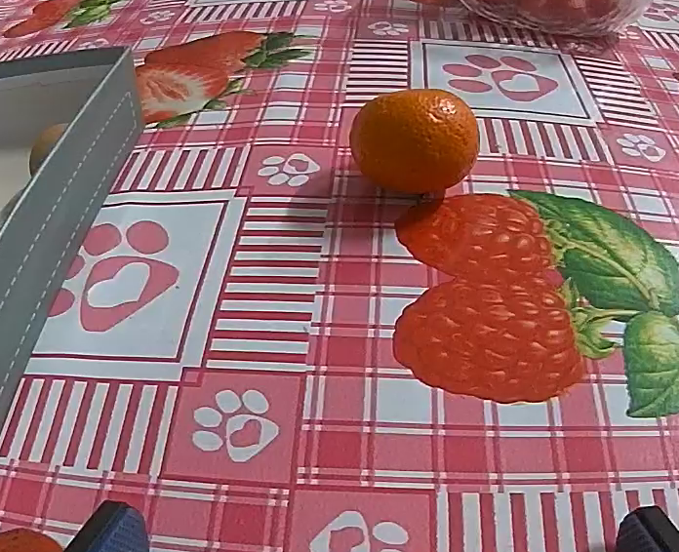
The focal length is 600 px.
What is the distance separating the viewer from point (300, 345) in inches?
5.76

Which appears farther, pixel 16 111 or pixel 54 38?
pixel 54 38

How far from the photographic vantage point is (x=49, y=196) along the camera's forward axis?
15.2cm

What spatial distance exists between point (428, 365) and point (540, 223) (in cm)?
6.5

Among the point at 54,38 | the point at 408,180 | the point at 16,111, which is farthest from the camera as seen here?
the point at 54,38

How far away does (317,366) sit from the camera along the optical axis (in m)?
0.142

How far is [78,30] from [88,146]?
0.628ft

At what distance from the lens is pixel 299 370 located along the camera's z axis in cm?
14.2

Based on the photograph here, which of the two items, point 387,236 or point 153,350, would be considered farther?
point 387,236

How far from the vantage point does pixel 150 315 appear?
0.156 metres

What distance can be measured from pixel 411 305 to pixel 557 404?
4.5cm

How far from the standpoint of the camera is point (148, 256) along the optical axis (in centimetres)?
17.2

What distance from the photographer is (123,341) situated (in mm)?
150

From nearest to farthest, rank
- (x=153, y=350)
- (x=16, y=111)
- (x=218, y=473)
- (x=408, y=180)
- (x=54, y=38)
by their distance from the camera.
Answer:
(x=218, y=473)
(x=153, y=350)
(x=408, y=180)
(x=16, y=111)
(x=54, y=38)

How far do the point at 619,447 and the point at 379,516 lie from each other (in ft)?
0.188

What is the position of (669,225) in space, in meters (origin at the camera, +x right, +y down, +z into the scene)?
(0.107, -0.019, 0.175)

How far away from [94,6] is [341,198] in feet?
0.884

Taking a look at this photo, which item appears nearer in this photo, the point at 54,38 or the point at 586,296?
the point at 586,296

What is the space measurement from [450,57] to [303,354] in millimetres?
173

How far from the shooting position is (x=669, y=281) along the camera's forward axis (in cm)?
15.8

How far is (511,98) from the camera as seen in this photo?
23.0 cm

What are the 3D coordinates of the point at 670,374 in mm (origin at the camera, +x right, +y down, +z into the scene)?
(84, 24, 135)

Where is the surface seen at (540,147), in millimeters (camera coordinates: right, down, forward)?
(71, -47, 204)
